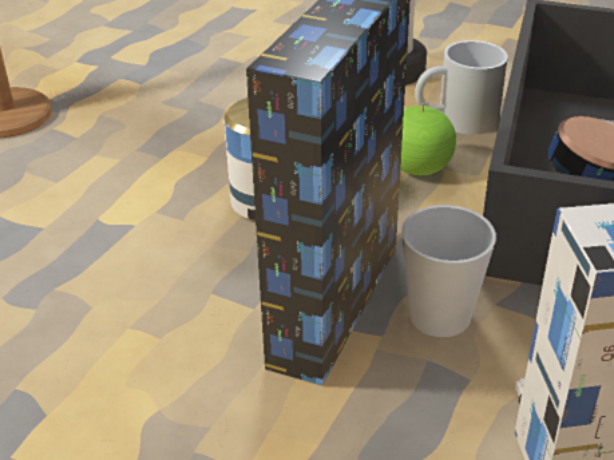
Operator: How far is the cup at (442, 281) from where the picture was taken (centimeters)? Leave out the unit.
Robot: 70.6
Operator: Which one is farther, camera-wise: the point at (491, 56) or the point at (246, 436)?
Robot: point at (491, 56)
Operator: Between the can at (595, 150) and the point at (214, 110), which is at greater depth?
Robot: point at (214, 110)
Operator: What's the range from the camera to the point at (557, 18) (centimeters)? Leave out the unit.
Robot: 104.2
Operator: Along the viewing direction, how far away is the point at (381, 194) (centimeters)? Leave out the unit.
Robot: 75.3
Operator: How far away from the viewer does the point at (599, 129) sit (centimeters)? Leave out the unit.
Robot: 79.9
